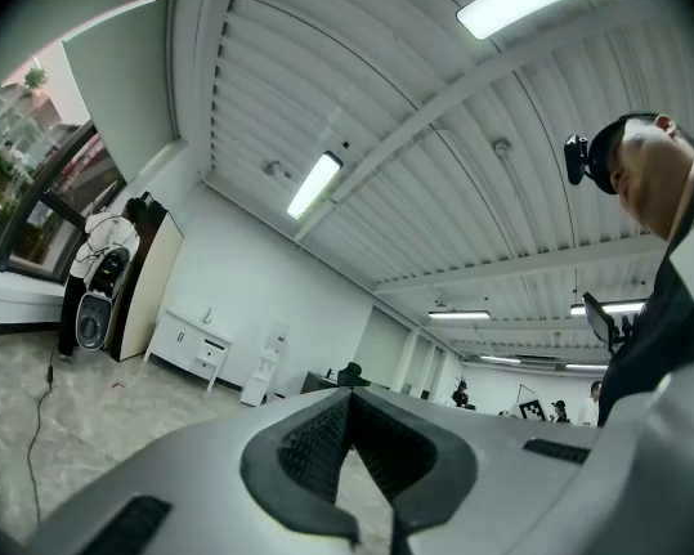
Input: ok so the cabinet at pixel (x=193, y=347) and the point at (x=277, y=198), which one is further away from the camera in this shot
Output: The point at (x=277, y=198) lies farther out.
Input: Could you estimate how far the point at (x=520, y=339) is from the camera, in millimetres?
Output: 3694 millimetres.
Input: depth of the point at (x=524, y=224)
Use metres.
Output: It's 1.630 metres away.
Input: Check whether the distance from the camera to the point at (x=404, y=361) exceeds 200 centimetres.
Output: yep
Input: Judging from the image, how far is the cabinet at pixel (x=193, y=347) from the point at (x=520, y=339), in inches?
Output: Estimated: 258.5 inches.
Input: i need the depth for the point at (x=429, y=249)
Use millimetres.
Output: About 2672 millimetres from the camera.
